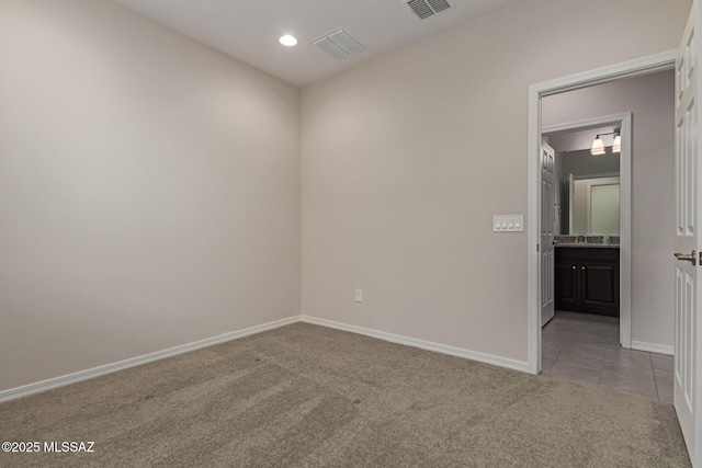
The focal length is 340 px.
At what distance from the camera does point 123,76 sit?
2.65 meters

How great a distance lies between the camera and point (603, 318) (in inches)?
169

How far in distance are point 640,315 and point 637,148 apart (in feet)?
5.11

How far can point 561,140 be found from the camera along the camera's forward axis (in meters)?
5.08

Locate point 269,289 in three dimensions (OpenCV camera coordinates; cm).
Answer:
(-90, 62, 376)

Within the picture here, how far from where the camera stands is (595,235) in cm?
499

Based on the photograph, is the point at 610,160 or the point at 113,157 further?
the point at 610,160

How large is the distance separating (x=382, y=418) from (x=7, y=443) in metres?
1.90

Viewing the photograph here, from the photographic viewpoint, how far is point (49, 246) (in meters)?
2.32

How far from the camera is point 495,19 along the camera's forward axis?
2721 mm

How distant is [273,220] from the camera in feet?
12.5

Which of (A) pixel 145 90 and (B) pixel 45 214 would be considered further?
(A) pixel 145 90

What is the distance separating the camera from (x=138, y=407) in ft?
6.69

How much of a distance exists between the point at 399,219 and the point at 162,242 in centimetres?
211

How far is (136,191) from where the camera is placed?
2.73 metres

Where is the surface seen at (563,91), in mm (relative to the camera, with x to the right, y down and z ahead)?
(1547, -1039, 2484)

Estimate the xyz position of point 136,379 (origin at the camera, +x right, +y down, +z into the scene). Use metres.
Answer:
(-1.53, 1.04, 2.44)

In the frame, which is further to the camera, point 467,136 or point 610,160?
point 610,160

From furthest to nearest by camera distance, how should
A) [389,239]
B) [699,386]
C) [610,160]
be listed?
1. [610,160]
2. [389,239]
3. [699,386]

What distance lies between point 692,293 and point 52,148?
3.80 m

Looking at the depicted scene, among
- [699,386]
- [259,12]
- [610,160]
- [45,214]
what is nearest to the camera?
[699,386]

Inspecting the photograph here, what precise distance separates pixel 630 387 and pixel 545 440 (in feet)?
3.66

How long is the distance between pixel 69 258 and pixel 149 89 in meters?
1.46
